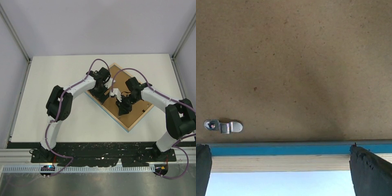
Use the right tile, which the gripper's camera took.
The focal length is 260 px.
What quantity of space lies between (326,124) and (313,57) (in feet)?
0.142

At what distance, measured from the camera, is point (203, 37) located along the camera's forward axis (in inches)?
4.88

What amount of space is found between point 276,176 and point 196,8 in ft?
0.397

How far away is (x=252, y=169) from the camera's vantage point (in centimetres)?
16.0

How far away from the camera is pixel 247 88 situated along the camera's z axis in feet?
0.455

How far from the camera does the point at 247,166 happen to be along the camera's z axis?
0.519 feet

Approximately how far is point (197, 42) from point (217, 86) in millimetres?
25

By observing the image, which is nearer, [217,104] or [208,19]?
[208,19]

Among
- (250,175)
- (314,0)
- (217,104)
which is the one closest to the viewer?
(314,0)

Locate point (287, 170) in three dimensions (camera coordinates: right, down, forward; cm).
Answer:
(-0.4, 4.7, 16.1)

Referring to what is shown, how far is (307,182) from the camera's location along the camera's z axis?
18.6 centimetres

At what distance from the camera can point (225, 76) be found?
0.135 m

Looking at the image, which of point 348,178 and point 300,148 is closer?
point 300,148

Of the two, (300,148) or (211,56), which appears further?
(300,148)

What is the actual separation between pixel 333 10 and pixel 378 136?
82 millimetres

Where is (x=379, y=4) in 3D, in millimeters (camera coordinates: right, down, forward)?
(38, -41, 118)

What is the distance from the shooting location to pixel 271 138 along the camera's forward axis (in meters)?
0.157

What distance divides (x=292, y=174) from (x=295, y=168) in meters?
0.024

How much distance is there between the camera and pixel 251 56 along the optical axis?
0.129m

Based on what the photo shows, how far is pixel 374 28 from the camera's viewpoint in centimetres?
12.3

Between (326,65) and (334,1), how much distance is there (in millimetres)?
30

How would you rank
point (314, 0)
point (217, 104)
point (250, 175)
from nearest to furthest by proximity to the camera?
point (314, 0)
point (217, 104)
point (250, 175)

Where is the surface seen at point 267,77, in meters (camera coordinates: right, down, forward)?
(-0.014, -0.011, 0.135)
